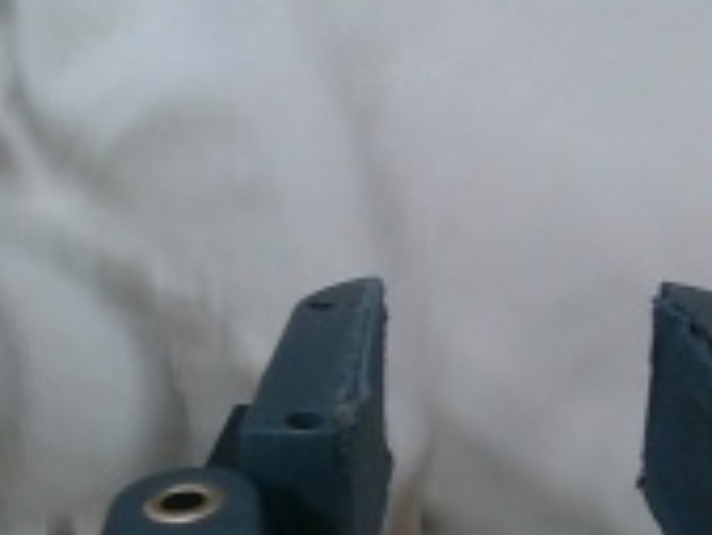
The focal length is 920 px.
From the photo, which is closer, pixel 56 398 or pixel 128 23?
pixel 56 398

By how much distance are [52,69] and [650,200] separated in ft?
0.48

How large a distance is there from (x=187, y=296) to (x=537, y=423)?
0.08 meters

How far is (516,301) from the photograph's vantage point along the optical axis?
0.594ft

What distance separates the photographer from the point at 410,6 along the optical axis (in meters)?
0.23

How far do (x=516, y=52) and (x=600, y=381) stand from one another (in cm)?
8.3

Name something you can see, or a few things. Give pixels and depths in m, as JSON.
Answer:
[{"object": "cloth", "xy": [566, 77], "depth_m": 0.205}]

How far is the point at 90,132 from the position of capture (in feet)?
0.72

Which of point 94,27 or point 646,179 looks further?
point 94,27

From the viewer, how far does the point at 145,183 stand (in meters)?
0.21

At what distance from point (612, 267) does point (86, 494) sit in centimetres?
11.3

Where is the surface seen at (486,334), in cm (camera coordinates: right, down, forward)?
(2.6, 1.3, 17.9)

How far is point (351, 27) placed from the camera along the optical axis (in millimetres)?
225

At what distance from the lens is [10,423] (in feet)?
0.61

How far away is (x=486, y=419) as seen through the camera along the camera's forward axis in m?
0.17

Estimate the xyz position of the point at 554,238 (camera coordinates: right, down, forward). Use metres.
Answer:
(0.041, -0.006, 0.185)

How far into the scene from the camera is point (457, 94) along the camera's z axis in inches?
8.17
